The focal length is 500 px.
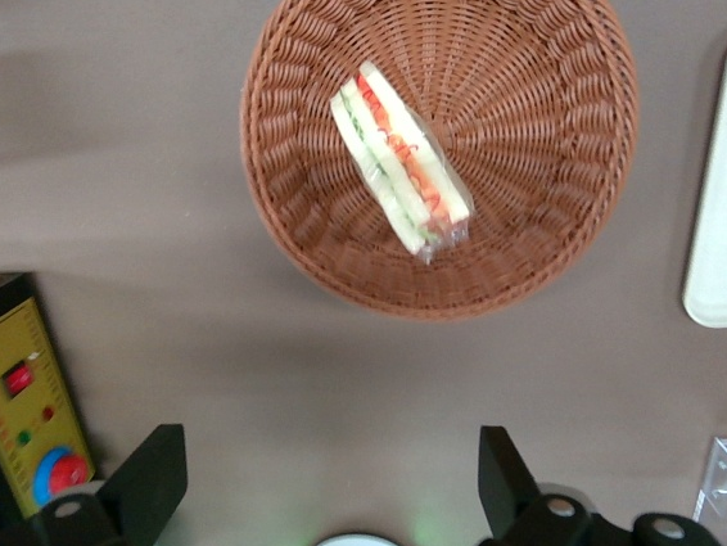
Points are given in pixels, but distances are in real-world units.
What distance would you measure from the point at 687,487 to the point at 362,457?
0.370 meters

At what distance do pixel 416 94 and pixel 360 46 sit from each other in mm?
57

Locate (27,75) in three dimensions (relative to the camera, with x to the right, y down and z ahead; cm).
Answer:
(-28.3, -16.7, 42.3)

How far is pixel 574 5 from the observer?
328mm

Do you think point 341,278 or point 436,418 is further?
point 436,418

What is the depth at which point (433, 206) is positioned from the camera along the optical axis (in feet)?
1.050

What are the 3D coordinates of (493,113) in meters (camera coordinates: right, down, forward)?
(0.104, -0.127, 0.394)

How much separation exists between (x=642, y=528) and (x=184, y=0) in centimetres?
44.3

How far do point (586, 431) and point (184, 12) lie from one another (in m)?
0.555

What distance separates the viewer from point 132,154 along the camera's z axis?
0.444 meters

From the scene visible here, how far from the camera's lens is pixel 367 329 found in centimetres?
49.9

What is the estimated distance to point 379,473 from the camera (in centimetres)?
57.4

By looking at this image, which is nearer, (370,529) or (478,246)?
(478,246)

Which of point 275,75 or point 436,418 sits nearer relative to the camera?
point 275,75

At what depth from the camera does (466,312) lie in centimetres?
42.4

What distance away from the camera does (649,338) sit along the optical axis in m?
0.482

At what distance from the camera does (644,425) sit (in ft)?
1.718

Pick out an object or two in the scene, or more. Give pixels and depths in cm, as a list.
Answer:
- yellow control box [17, 401]: 46.9 cm
- sandwich [400, 165]: 33.2 cm
- basket [537, 99]: 38.8 cm
